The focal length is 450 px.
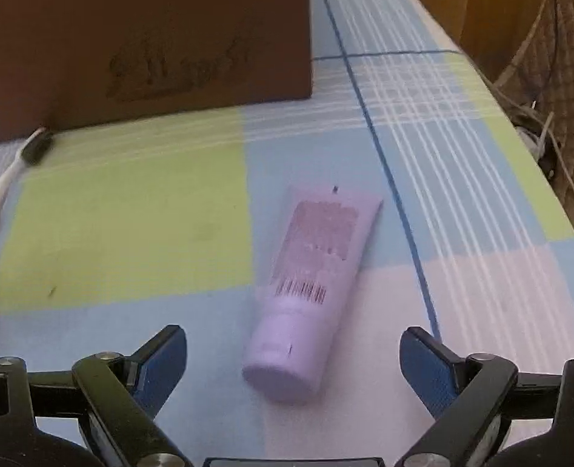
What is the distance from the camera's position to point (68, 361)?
7.27 inches

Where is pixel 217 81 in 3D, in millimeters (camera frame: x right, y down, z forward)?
(-42, -92, 264)

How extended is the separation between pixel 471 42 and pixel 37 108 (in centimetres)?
83.5

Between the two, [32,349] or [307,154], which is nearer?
[32,349]

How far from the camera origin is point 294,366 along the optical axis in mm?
144

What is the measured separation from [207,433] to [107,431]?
0.355ft

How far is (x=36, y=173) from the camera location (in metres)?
0.263

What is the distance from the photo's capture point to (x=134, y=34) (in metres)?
0.229

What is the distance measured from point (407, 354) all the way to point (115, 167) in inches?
8.13

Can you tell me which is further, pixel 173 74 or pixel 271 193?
pixel 173 74

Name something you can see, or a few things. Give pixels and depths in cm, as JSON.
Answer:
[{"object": "purple tube", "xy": [310, 285], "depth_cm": 16.7}]

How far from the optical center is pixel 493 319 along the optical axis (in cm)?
18.3

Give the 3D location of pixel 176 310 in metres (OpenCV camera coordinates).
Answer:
(-0.050, 0.035, 0.198)

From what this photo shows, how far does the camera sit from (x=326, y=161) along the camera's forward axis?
24.7cm

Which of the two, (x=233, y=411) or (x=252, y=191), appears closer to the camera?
(x=233, y=411)

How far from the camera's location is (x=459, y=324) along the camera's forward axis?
18.3 cm

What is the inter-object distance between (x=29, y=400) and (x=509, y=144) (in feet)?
0.874

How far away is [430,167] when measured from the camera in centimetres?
23.9
